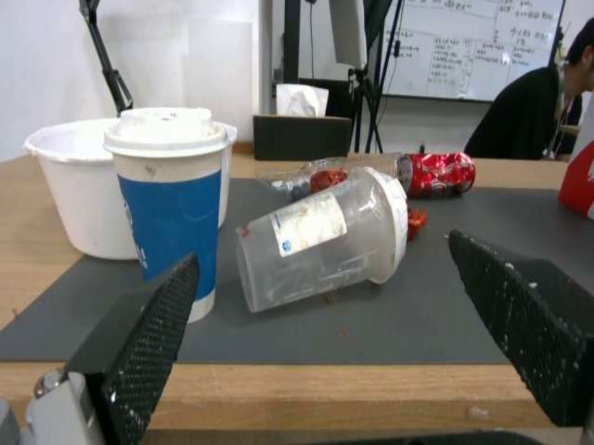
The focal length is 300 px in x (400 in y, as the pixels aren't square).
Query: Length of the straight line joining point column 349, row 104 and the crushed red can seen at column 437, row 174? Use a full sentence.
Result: The distance of point column 349, row 104 from the crushed red can seen at column 437, row 174 is about 199.6 centimeters.
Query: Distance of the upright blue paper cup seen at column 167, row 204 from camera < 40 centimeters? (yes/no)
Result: yes
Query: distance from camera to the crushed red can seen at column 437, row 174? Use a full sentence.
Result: The crushed red can seen at column 437, row 174 lies at roughly 51.4 centimeters from the camera.
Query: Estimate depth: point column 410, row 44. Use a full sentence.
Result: Relative to the camera, point column 410, row 44 sits at a depth of 233.0 centimeters.
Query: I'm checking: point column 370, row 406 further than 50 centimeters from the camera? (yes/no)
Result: no
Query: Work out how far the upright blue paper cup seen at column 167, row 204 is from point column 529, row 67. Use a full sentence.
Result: Measured in 3D, the distance from the upright blue paper cup seen at column 167, row 204 to point column 529, row 67 is 314.0 centimeters.
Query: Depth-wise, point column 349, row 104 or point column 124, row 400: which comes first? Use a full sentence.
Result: Of the two, point column 349, row 104 and point column 124, row 400, the one nearest the camera is point column 124, row 400.
